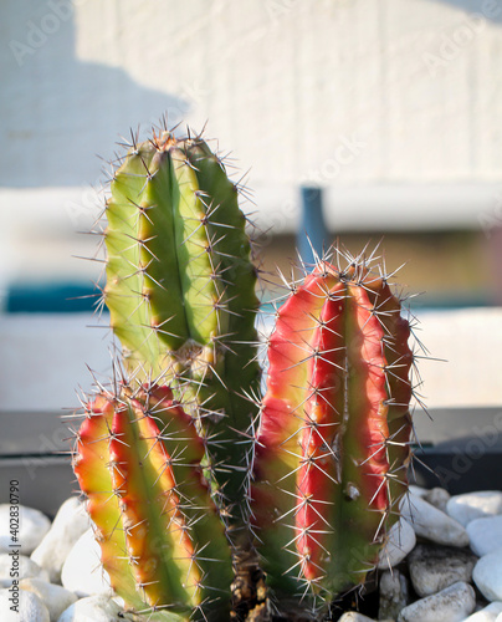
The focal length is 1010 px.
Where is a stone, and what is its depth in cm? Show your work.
Pixel: (61, 538)
Opposite edges: (49, 576), (80, 501)
Apparent size = sqrt((80 - 49)^2 + (576 - 501)^2) = 81 px
Physical size ≈ 3.1 cm
Depth = focal length * physical size / apparent size = 1010 * 3.1 / 81 = 38.7 cm
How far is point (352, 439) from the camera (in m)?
0.30
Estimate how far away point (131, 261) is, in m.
0.33
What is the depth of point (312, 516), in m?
0.30
